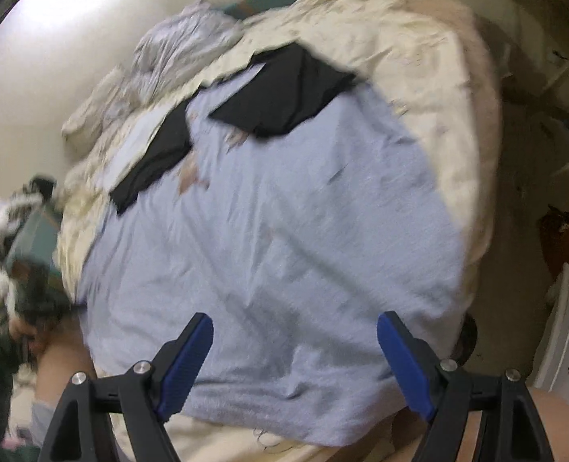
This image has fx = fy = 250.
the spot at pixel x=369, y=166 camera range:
21.4 centimetres.
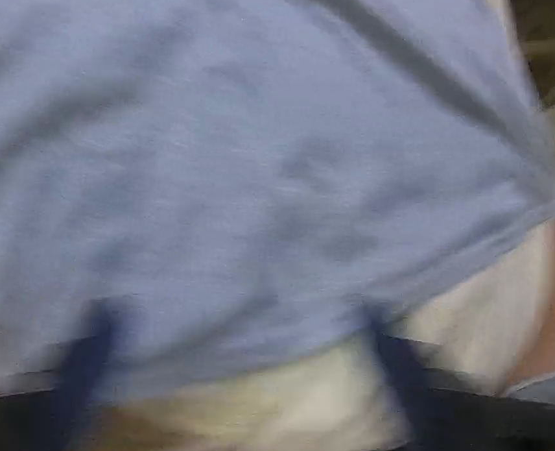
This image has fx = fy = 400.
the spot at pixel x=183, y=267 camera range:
19.4 centimetres.
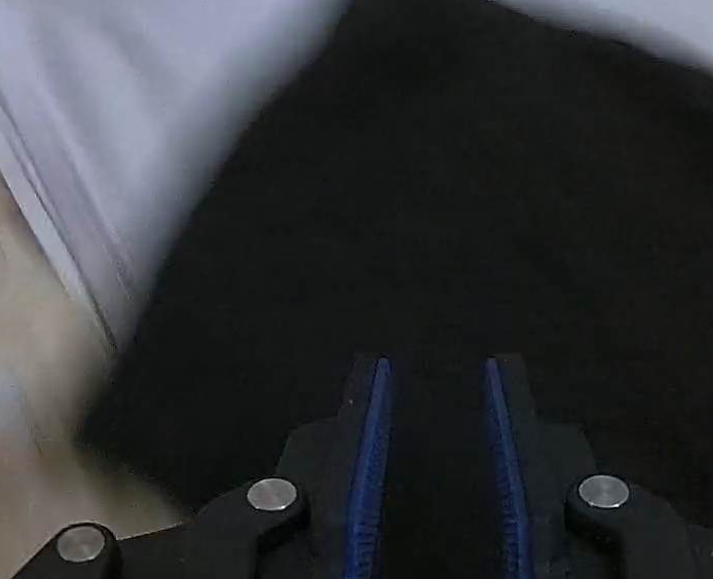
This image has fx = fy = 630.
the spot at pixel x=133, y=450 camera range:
16.8 centimetres.
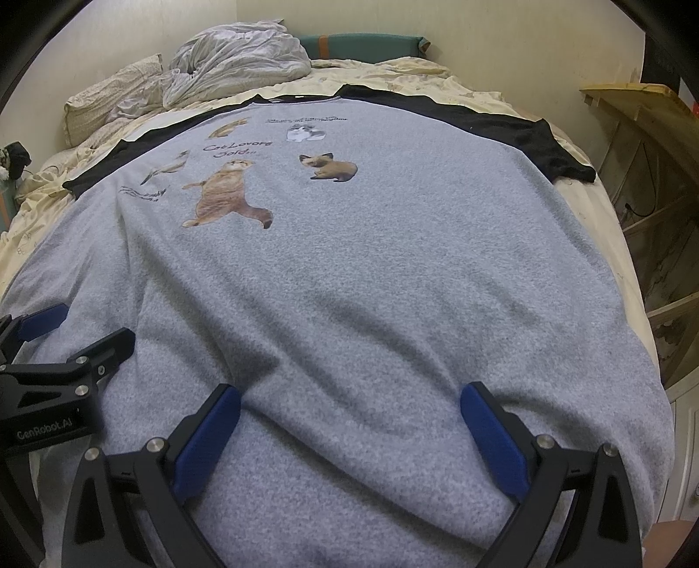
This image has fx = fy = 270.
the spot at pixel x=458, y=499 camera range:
7.3 centimetres.
